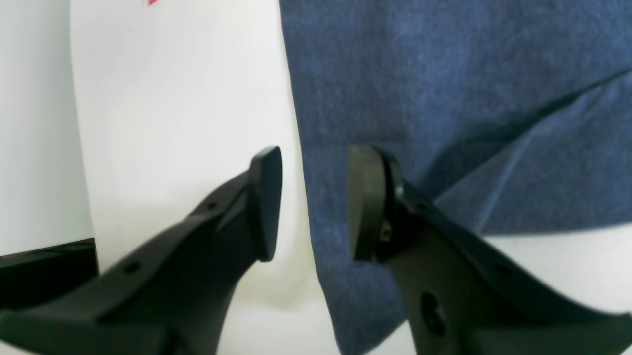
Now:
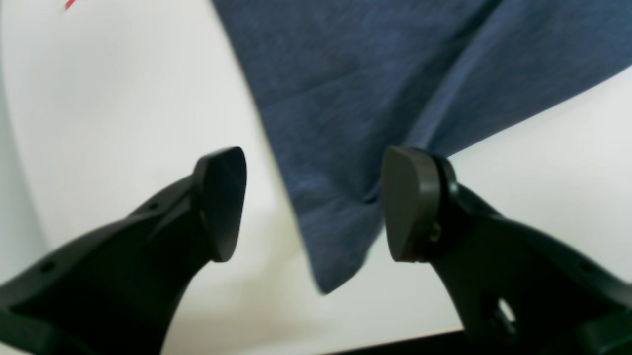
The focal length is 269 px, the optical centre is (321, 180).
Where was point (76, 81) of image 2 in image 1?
[146, 76]
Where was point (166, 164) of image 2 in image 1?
[207, 173]
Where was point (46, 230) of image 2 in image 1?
[89, 196]
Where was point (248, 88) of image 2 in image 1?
[297, 127]
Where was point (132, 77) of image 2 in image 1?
[196, 87]
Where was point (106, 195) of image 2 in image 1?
[148, 182]
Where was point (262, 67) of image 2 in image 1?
[315, 111]
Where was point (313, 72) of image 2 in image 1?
[361, 129]
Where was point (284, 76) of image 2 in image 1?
[333, 125]
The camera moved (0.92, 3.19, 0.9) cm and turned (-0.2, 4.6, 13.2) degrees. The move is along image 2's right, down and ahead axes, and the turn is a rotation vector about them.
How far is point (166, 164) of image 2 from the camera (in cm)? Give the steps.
Same point in image 1: (207, 173)
Lens distortion: small
Corrected for the turn = (207, 173) rotated by (0.2, -4.6, -13.2) degrees = (182, 202)
Shift in y = 202 − 164 = 38 px
Pixels from centre = 202 − 180 = 22 px
Depth = (focal length × move down − pixels from centre × move ahead) ÷ shift = (269 × 3.19 − 22 × 0.9) ÷ 38 = (858.11 − 19.8) ÷ 38 = 838.31 ÷ 38 = 22.1 cm
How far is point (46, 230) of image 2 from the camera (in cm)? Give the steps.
Same point in image 1: (89, 196)
Lens distortion: small
Corrected for the turn = (89, 196) rotated by (0.2, -4.6, -13.2) degrees = (60, 255)
Shift in y = 255 − 230 = 25 px
Pixels from centre = 255 − 180 = 75 px
Depth = (focal length × move down − pixels from centre × move ahead) ÷ shift = (269 × 3.19 − 75 × 0.9) ÷ 25 = (858.11 − 67.5) ÷ 25 = 790.61 ÷ 25 = 31.6 cm
